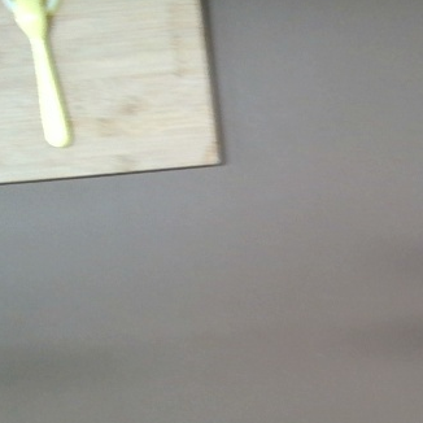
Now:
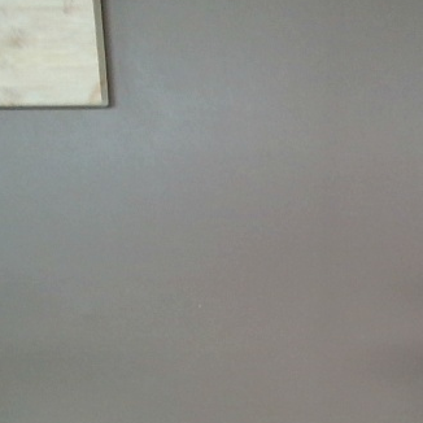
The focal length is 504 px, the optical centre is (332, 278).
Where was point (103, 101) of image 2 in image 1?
[216, 160]
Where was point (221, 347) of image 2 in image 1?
[343, 392]
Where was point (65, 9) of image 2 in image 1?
[177, 73]
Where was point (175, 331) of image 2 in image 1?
[296, 380]
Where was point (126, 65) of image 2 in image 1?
[237, 122]
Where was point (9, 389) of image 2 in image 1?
out of view
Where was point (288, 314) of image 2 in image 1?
[410, 356]
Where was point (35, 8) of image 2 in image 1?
[147, 74]
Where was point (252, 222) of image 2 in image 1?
[370, 267]
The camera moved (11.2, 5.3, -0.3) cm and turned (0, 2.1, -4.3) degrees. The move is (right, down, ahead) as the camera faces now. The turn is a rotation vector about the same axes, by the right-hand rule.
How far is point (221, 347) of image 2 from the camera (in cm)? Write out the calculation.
Same point in image 1: (343, 392)
Lens distortion: small
Without the rotation = (343, 392) rotated by (0, -2.1, 4.3) degrees = (316, 392)
Parallax in x = 316 - 221 = 95 px
Pixels from centre = 316 - 332 = -16 px
Depth = (focal length × move right - pixels from centre × move ahead) / parallax = (504 × 11.2 - (-16) × (-0.3)) / 95 = (5644.8 - 4.8) / 95 = 5640 / 95 = 59.4 cm
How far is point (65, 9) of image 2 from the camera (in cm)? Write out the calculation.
Same point in image 1: (177, 73)
Lens distortion: small
Without the rotation = (177, 73) rotated by (0, -2.1, 4.3) degrees = (173, 59)
Parallax in x = 173 - 65 = 108 px
Pixels from centre = 173 - 332 = -159 px
Depth = (focal length × move right - pixels from centre × move ahead) / parallax = (504 × 11.2 - (-159) × (-0.3)) / 108 = (5644.8 - 47.7) / 108 = 5597.1 / 108 = 51.8 cm
